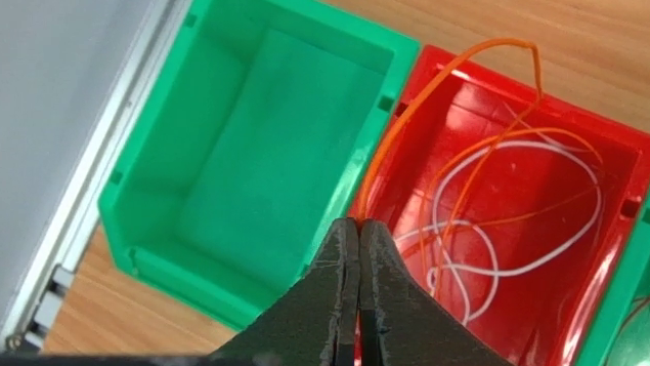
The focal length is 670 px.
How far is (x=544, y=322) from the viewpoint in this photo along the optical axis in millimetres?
357

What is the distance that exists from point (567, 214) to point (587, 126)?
84 millimetres

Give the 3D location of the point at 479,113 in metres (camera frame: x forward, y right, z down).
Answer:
(0.377, 0.089, -0.040)

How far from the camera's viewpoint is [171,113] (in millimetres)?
355

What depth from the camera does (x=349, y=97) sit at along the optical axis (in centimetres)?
40.1

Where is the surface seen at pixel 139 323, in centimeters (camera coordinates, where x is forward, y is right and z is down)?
(42.2, -11.4, 8.7)

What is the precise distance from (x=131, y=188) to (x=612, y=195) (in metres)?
0.243

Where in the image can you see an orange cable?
[465, 55]

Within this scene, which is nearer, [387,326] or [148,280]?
[387,326]

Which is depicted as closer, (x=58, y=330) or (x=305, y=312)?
(x=305, y=312)

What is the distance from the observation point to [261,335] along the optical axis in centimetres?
8.5

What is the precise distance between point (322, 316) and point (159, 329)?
1.145 ft

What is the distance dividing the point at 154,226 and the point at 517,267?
210mm

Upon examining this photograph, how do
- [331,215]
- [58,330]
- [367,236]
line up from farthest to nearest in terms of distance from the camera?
[58,330]
[331,215]
[367,236]

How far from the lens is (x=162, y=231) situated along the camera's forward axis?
0.404 m

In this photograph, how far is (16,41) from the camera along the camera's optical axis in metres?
0.390

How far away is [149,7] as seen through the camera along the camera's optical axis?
0.484m

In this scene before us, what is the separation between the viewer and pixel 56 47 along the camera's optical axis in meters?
0.422

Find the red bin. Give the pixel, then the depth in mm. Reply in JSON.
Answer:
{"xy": [627, 187], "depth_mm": 290}
